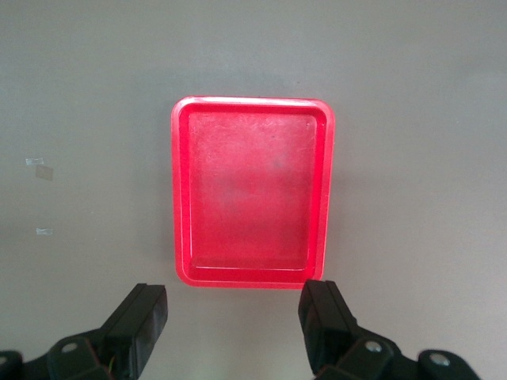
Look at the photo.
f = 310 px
Query: Test: the red tray located at (252, 157) width greater than 600 mm? Reply YES or NO.
Result: NO
Query: How far from the camera would you say the red tray located at (252, 157) is (millimeters)? Number only.
Result: 533
